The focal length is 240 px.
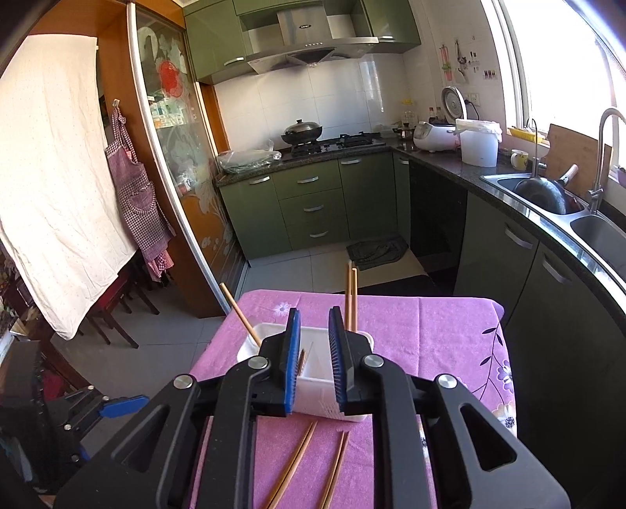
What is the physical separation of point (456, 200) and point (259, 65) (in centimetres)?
160.3

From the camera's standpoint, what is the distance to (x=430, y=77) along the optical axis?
4.270 feet

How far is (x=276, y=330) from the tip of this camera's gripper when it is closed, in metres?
0.165

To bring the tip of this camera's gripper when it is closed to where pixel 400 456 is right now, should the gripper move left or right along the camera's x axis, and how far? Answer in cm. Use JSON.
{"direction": "right", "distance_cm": 2.0}

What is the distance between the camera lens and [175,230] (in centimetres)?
118.4

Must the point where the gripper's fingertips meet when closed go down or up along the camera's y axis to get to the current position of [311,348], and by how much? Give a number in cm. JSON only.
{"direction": "down", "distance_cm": 7.2}

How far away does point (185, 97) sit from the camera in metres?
1.206

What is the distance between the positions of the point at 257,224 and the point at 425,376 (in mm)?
1665

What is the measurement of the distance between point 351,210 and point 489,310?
4.831ft

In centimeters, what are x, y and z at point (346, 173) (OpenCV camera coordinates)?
(24.8, -59.6, 160.6)

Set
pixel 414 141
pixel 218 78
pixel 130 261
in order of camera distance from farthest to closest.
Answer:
pixel 130 261 > pixel 218 78 > pixel 414 141

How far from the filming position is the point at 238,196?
1666 millimetres

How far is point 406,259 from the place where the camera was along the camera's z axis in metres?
1.715

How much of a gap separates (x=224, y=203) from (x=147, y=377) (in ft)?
4.514

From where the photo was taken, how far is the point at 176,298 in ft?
6.138

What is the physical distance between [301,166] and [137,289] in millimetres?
1636

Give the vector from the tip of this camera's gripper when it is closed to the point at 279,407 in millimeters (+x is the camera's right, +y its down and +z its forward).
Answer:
(-11, 9, -65)

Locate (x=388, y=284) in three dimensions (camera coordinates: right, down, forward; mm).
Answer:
(510, 174, 1532)

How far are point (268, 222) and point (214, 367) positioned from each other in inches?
58.16

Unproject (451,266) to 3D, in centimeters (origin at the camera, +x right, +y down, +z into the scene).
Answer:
(70.8, 4.0, 106.8)

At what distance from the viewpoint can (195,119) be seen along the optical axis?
54.16 inches

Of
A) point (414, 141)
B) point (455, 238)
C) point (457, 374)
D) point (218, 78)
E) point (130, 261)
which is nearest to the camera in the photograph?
point (457, 374)

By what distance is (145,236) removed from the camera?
1.081 meters

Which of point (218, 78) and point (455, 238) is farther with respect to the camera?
point (218, 78)

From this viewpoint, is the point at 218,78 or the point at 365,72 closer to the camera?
the point at 218,78

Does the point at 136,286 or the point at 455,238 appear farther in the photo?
the point at 136,286

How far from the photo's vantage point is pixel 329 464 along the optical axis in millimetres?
240
